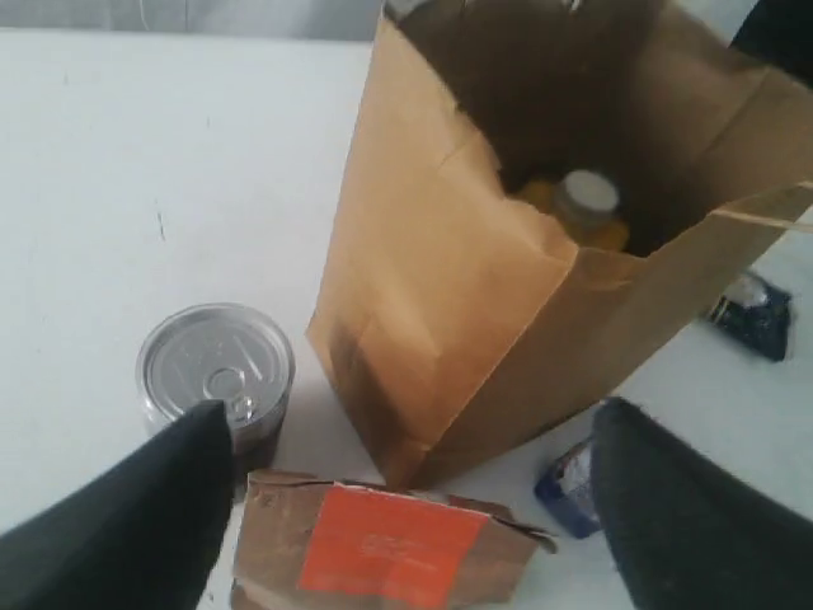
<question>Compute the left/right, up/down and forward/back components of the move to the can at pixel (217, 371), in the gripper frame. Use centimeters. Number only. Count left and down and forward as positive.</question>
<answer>9, 8, 17</answer>
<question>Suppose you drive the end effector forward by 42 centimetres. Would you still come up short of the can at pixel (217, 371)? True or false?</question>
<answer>False</answer>
